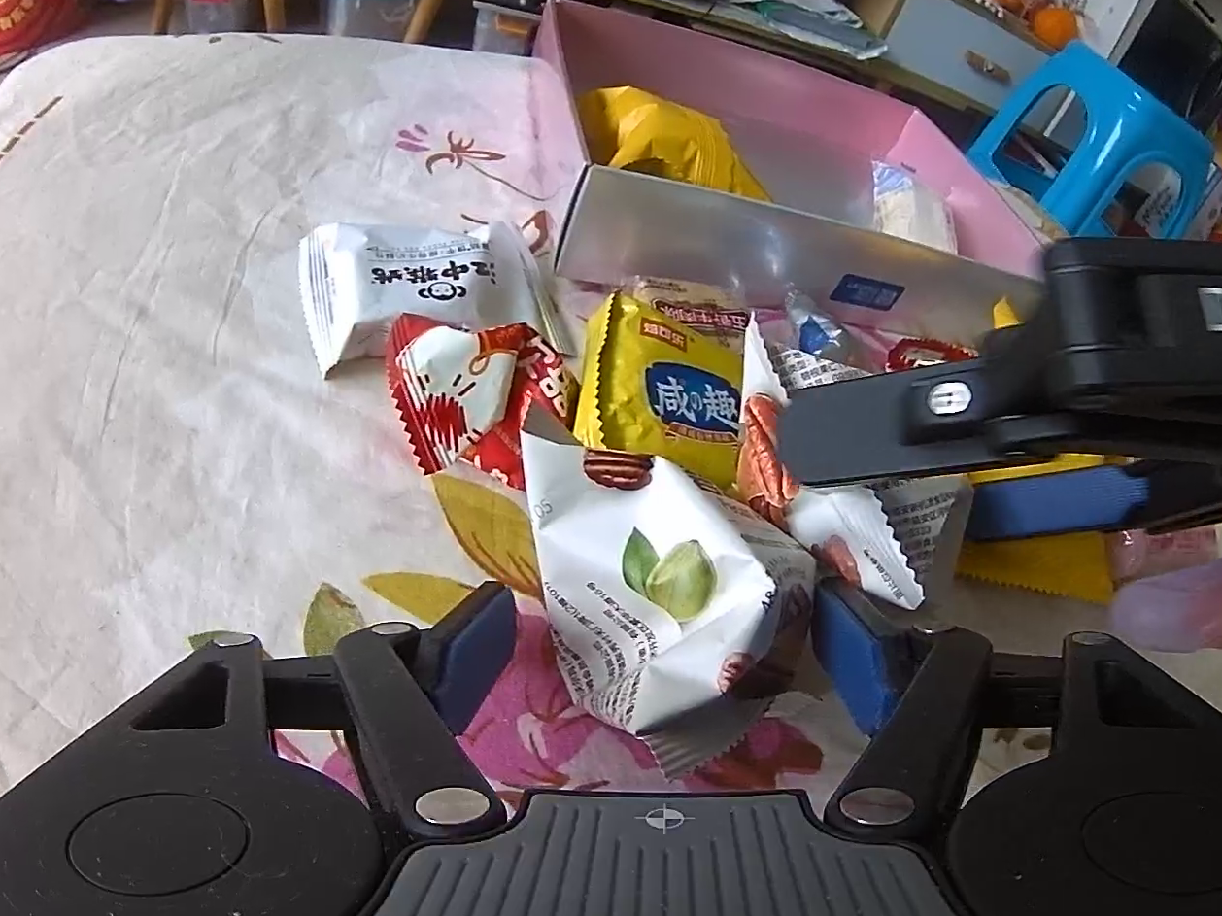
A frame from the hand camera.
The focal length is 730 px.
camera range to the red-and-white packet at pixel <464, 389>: 16.8 cm
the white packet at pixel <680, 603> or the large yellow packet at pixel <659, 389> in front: the white packet
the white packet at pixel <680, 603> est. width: 5.7 cm
